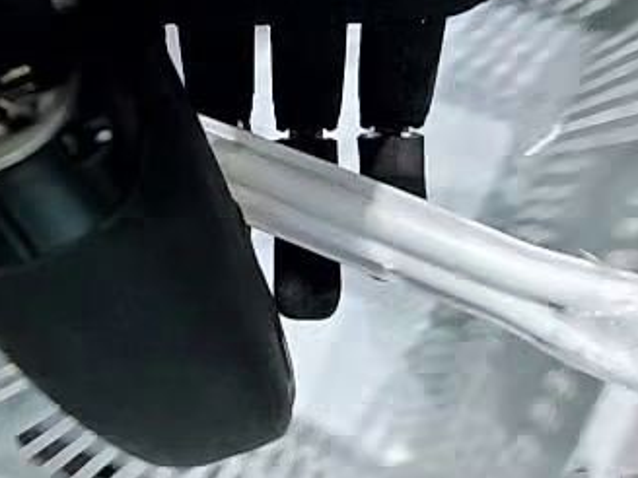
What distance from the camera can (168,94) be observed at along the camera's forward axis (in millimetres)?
64

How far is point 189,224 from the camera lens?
6.9 cm

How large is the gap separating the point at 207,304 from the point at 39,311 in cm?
2.1

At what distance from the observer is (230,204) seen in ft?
0.259

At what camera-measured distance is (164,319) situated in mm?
74

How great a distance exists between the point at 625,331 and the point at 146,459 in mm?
108

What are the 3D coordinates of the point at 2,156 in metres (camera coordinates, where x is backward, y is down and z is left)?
(-0.052, -0.008, 0.030)

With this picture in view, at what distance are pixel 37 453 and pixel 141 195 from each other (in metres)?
0.248

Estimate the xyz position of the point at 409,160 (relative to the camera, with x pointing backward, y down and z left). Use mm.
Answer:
(-124, -17, -19)

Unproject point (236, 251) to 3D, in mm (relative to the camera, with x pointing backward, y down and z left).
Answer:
(-80, 2, 11)

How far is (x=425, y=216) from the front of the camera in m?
0.124

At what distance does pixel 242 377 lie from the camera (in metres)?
0.092

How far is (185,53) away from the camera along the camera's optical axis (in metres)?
0.105

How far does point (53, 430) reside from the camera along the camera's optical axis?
0.271m

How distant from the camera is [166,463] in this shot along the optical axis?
0.360 ft

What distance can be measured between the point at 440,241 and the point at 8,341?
0.286 feet
